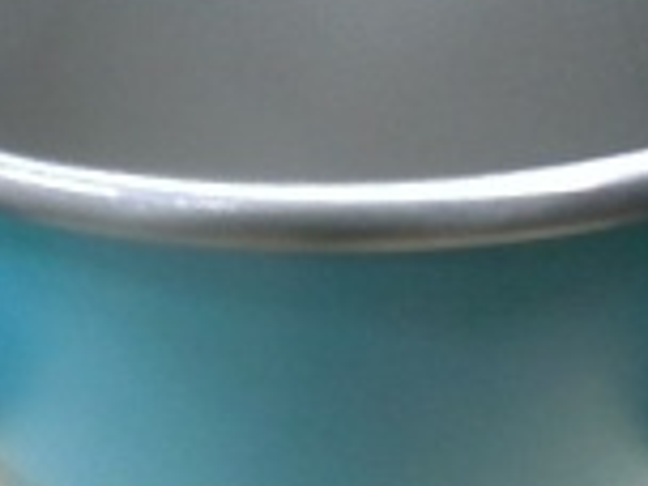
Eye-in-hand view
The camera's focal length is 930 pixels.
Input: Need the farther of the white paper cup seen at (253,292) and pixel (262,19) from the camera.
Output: Not in this picture.
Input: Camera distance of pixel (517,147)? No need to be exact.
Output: Approx. 11 centimetres.
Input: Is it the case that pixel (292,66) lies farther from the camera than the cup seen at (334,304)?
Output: Yes.
